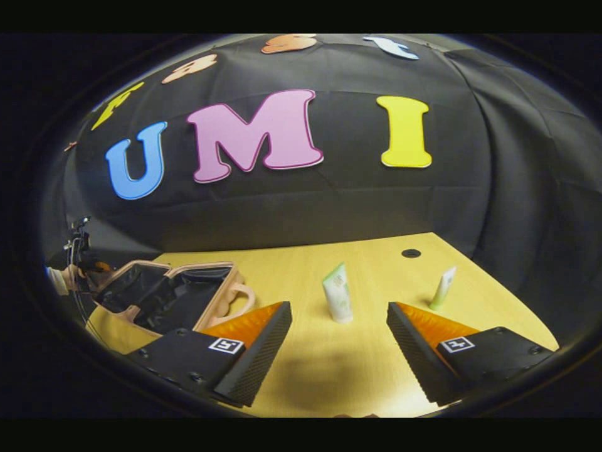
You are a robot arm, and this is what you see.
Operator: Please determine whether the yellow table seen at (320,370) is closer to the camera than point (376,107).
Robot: yes
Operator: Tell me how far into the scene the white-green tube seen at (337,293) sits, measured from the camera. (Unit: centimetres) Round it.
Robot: Around 29cm.
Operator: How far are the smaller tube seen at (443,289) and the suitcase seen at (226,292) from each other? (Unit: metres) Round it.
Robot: They're about 0.43m apart.
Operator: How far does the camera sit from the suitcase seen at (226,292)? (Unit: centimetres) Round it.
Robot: About 40cm.
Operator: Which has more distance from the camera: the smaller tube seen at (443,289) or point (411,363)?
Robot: My answer is the smaller tube seen at (443,289).
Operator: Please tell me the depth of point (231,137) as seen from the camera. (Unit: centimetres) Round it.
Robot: 48cm, roughly.
